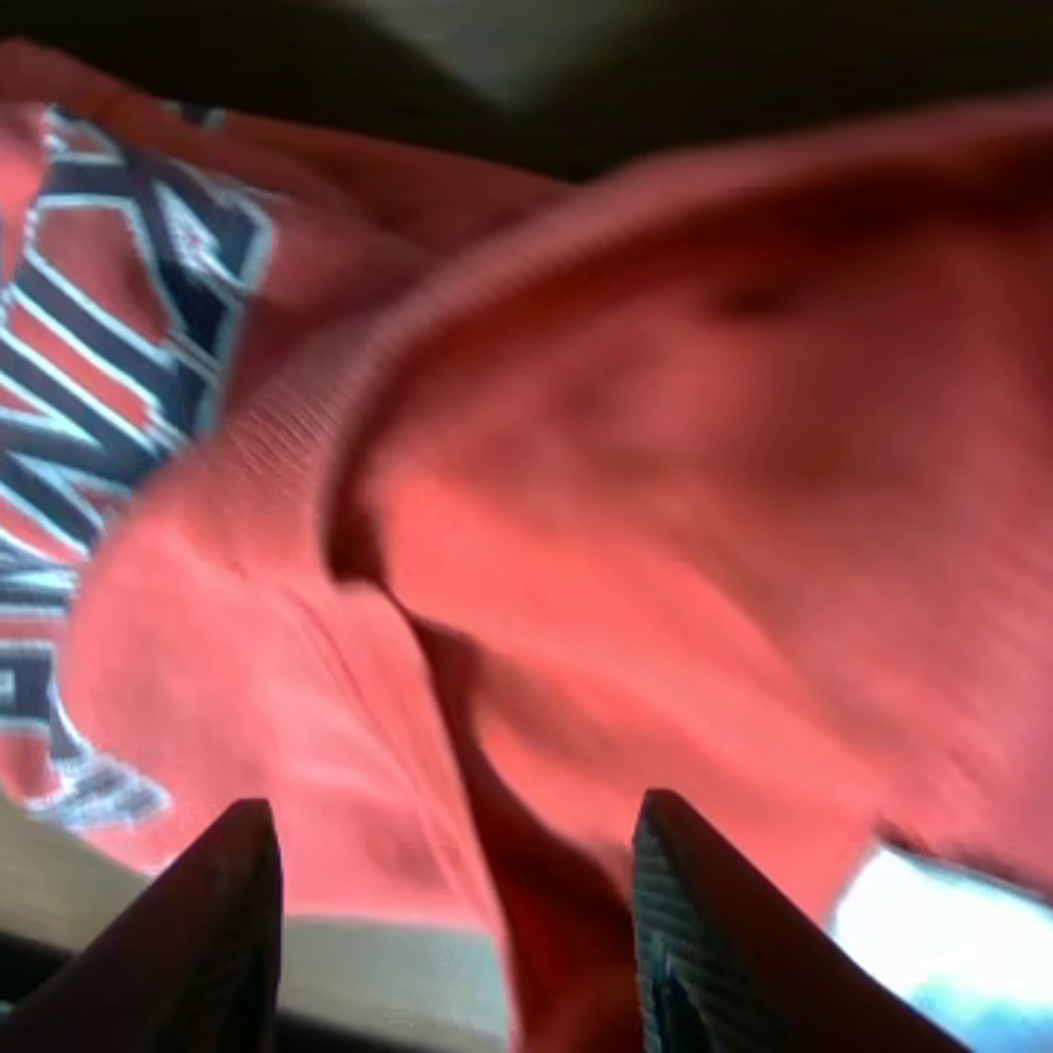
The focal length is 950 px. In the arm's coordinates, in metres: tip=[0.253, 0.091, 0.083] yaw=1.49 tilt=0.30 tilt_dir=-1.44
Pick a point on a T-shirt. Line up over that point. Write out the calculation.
T-shirt: at (443, 495)
Spot straight below the gripper: (536, 651)
Offset right in the image: about -0.014 m
Offset up in the image: about 0.021 m
Image right, in the arm's axes = (cos(yaw), sin(yaw)) = (cos(1.49), sin(1.49)) = (0.081, 0.997)
Image up, in the arm's axes = (-sin(yaw), cos(yaw)) = (-0.997, 0.081)
Move = offset right * image right + offset up * image up = -0.014 * (0.081, 0.997) + 0.021 * (-0.997, 0.081) = (-0.022, -0.012) m
Goal = tip + move = (0.253, 0.091) + (-0.022, -0.012) = (0.231, 0.079) m
Distance to move = sqrt((-0.022)^2 + (-0.012)^2) = 0.025 m
Lined up already (within 0.02 m)? 0.025 >= 0.02, so no
